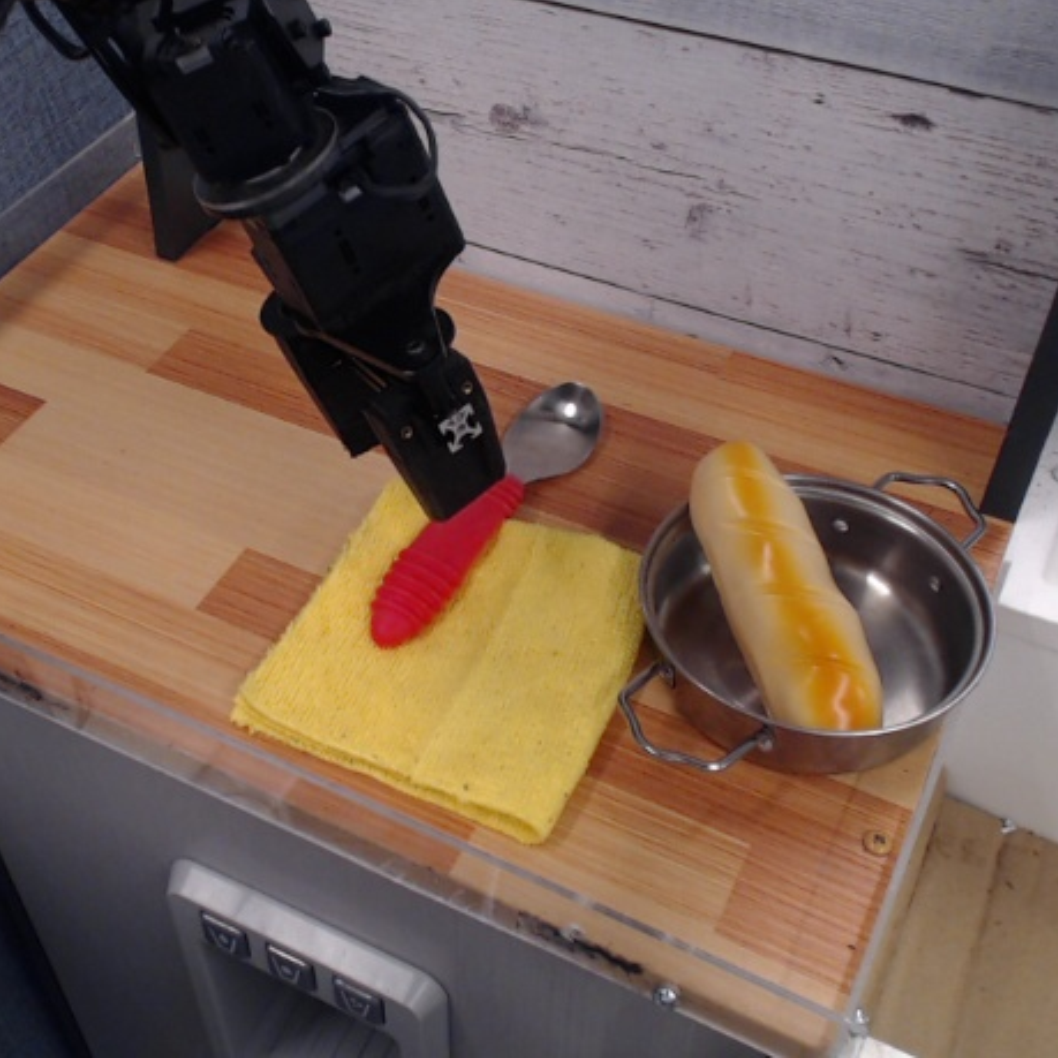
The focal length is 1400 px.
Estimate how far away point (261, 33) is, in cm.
33.0
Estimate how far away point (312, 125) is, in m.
0.35
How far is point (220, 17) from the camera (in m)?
0.33
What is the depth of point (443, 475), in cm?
38.4
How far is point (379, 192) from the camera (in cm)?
35.6
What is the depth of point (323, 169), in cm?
34.1
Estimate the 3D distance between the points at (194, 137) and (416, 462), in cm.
9.8
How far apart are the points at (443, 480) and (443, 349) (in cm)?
5.2
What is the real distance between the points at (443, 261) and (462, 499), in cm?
6.6
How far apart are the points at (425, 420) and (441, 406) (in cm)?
1.0
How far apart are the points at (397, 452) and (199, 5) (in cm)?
12.2
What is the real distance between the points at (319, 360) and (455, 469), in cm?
6.1
